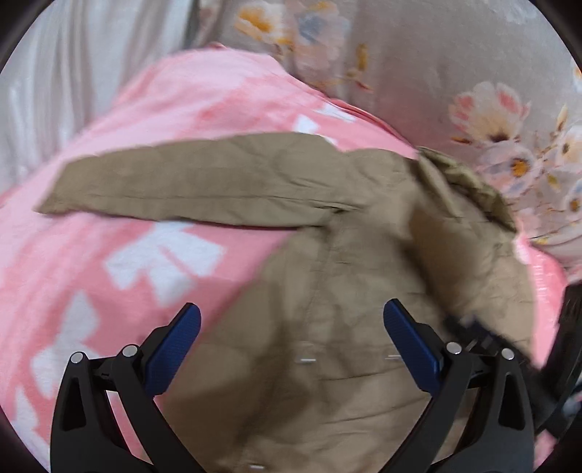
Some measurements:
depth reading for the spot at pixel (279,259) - 183 millimetres
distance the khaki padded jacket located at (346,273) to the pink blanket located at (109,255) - 219 millimetres
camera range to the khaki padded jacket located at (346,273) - 187 millimetres
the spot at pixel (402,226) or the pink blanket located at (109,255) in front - the pink blanket located at (109,255)
